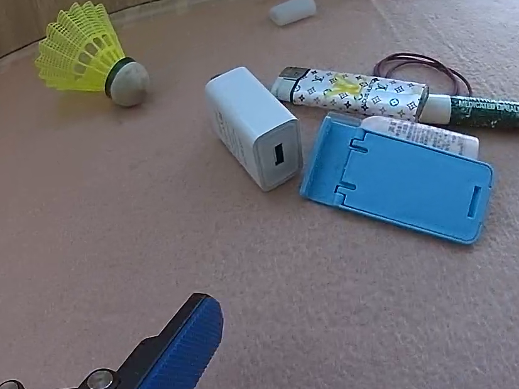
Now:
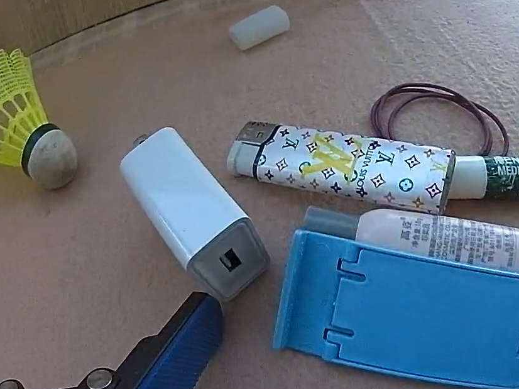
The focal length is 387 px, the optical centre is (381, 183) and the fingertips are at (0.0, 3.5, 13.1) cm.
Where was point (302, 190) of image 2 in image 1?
[324, 108]
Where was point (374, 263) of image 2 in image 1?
[373, 141]
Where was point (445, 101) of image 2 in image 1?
[428, 66]
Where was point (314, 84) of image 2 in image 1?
[334, 50]
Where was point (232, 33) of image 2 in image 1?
[272, 13]
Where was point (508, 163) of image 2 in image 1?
[466, 99]
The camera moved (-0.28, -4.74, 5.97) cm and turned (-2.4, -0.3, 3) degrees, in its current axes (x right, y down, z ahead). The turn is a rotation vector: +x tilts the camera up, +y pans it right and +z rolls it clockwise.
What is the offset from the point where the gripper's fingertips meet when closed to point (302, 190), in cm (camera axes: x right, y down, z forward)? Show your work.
In image 1: (324, 108)
Lens distortion: small
Corrected for the turn = (324, 108) rotated by (2.4, 0.3, -3) degrees = (321, 94)
Shift in y = 94 - 190 = -96 px
Pixels from centre = 94 - 183 = -89 px
Depth = (focal length * move down - pixels from centre * move ahead) / shift = (387 * (-4.74) - (-89) * 5.97) / (-96) = (-1834.38 - (-531.33)) / (-96) = -1303.05 / (-96) = 13.6 cm
Right of the camera = (x - centre x) * depth / focal length = (302 - 381) * 13.6 / 387 = -2.8 cm
Down from the camera = (y - centre y) * depth / focal length = (190 - 183) * 13.6 / 387 = 0.2 cm
From the fingertips = (right, down, depth) - fingertips = (-2.8, 0.2, 13.6) - (0.0, 3.5, 13.1) = (-2.8, -3.3, 0.5) cm
Is that point where the fingertips would close? no
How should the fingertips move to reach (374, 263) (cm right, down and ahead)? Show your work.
In image 1: (373, 141)
Lens distortion: small
Corrected for the turn = (373, 141) rotated by (2.4, 0.3, -3) degrees = (372, 125)
Shift in y = 125 - 263 = -138 px
Pixels from centre = 125 - 183 = -58 px
Depth = (focal length * move down - pixels from centre * move ahead) / shift = (387 * (-4.74) - (-58) * 5.97) / (-138) = (-1834.38 - (-346.26)) / (-138) = -1488.12 / (-138) = 10.8 cm
Right of the camera = (x - centre x) * depth / focal length = (374 - 381) * 10.8 / 387 = -0.2 cm
Down from the camera = (y - centre y) * depth / focal length = (263 - 183) * 10.8 / 387 = 2.2 cm
From the fingertips = (right, down, depth) - fingertips = (-0.2, 2.2, 10.8) - (0.0, 3.5, 13.1) = (-0.2, -1.3, -2.3) cm
Is that point where the fingertips would close? no
